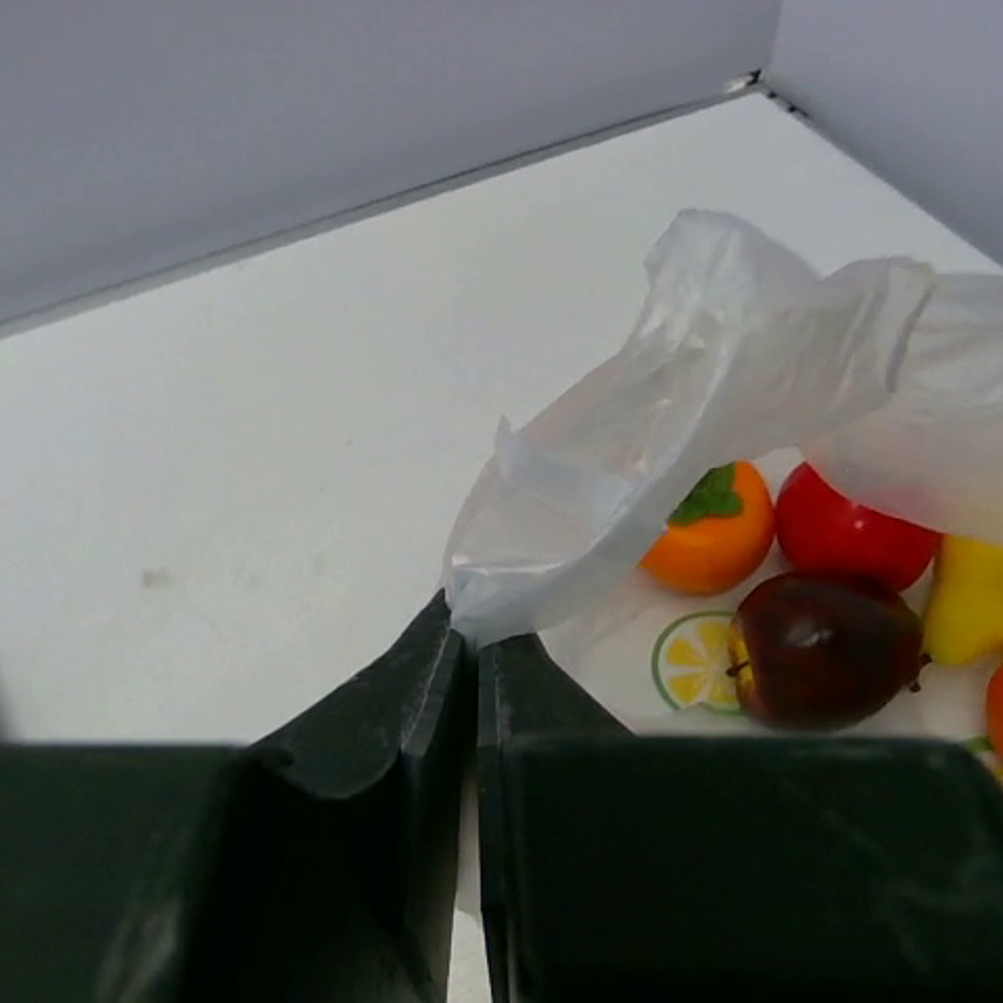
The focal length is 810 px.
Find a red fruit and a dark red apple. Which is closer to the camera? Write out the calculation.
Red fruit: pixel (853, 533), depth ≈ 38.5 cm
Dark red apple: pixel (826, 648), depth ≈ 34.4 cm
Depths: 34.4 < 38.5
Answer: dark red apple
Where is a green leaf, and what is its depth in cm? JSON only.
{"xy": [715, 496], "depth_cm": 41.0}
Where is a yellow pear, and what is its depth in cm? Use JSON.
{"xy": [995, 596], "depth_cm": 37.2}
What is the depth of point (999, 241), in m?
0.60
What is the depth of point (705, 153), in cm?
70.3
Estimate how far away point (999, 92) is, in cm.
55.5
